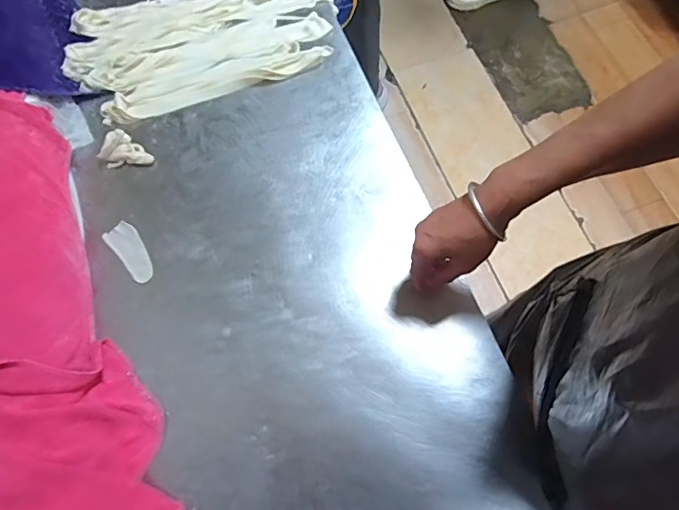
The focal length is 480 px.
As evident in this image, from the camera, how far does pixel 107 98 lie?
27.54 inches

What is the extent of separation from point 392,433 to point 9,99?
0.636 m

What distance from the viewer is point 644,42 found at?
1789 mm

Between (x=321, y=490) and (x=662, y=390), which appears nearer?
(x=662, y=390)

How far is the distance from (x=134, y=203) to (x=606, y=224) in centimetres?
139.4

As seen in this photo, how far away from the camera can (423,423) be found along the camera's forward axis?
0.523 meters

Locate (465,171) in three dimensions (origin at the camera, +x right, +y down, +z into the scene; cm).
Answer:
(42.5, -27.8, 160.5)

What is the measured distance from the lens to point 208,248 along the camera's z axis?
0.609 metres

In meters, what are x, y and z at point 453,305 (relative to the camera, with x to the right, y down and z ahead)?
(0.135, 0.060, 0.560)

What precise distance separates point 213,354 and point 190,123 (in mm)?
329

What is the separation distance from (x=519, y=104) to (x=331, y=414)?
1.534 m

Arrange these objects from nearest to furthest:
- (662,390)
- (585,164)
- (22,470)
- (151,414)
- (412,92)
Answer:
1. (662,390)
2. (585,164)
3. (22,470)
4. (151,414)
5. (412,92)

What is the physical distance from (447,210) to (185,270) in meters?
0.329

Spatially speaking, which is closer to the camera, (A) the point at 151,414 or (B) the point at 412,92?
(A) the point at 151,414

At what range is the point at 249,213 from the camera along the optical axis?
62.4 centimetres

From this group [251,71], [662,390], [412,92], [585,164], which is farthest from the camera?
[412,92]

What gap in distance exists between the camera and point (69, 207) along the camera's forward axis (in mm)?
607

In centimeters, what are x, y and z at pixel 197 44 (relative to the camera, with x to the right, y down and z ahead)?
(-20.9, -31.0, 71.7)

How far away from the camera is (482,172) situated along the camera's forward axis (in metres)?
1.614

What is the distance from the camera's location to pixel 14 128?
61.0cm

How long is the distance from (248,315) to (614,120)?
1.382 feet

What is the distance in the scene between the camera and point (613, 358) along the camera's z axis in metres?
0.282

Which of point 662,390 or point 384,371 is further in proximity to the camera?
point 384,371
